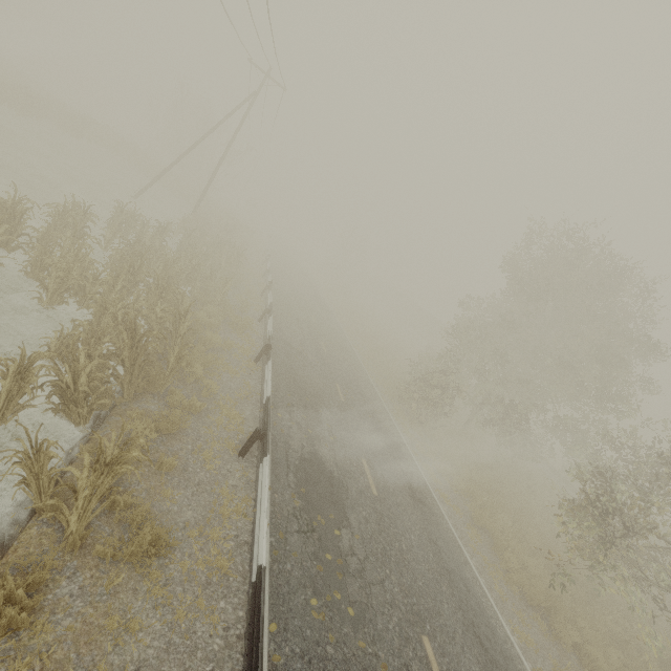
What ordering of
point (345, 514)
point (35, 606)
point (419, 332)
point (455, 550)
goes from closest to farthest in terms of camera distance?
point (35, 606)
point (345, 514)
point (455, 550)
point (419, 332)

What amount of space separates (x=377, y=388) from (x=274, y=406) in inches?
423

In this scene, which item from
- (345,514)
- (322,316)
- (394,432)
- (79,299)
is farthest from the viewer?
(322,316)

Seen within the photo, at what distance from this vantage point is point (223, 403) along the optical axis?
9.74m

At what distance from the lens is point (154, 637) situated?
4457 mm

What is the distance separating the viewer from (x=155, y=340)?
10156 millimetres

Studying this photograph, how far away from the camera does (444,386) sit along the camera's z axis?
19.3 m

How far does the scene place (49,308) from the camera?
9078 millimetres

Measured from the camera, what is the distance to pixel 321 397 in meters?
13.6

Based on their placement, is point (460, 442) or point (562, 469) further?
point (562, 469)

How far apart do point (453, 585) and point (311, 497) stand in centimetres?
448

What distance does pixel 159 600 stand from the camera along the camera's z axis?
4840mm

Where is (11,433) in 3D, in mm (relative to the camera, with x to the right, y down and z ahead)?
(-5864, 1771, 6062)

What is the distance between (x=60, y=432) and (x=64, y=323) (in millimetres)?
4085

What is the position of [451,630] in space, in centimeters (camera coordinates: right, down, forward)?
(255, 649, 738)

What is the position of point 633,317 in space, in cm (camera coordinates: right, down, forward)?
(1920, -118, 2159)

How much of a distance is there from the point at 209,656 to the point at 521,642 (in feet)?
28.5

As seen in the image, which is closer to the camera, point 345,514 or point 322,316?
point 345,514

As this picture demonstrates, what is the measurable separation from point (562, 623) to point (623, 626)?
5.56m

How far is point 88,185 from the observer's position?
2070cm

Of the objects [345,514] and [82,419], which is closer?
[82,419]

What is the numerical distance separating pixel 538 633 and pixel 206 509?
1043cm
